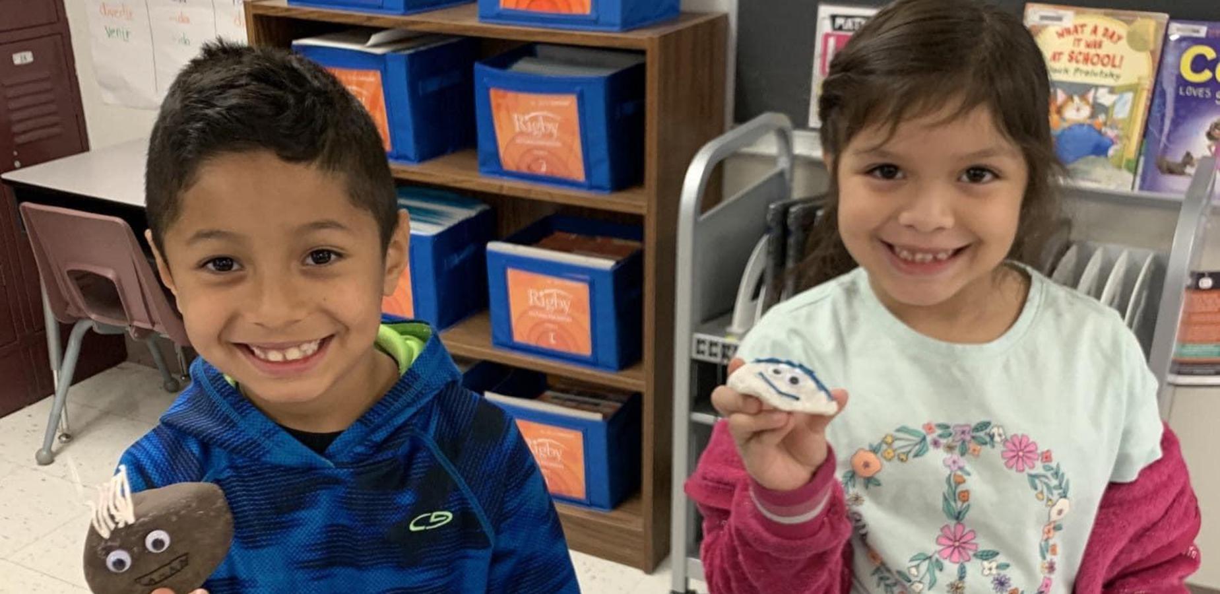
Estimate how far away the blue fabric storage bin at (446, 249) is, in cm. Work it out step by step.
Edge pixels: (453, 192), (435, 329)
True span: about 32.6 cm
Span in pixels = sqrt((453 - 435)^2 + (329 - 192)^2) = 138 px
Focal length: about 1120 px
Depth = focal length * true span / span in pixels = 1120 * 32.6 / 138 = 264.6 cm
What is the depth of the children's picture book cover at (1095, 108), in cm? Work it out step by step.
Edge pixels: (1097, 8), (1098, 187)
True span: about 34.3 cm
Span in pixels = sqrt((1098 - 1097)^2 + (187 - 8)^2) = 179 px
Depth = focal length * true span / span in pixels = 1120 * 34.3 / 179 = 214.6 cm
